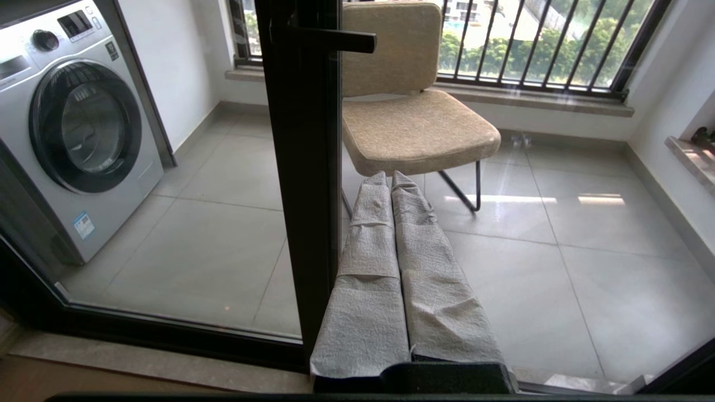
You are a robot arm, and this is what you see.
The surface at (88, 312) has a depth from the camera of 117cm.
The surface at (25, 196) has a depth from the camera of 111cm.
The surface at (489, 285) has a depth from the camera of 144cm.
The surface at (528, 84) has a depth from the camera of 207cm.
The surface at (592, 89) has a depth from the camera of 206cm.
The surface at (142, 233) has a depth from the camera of 156cm.
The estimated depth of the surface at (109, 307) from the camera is 124cm.
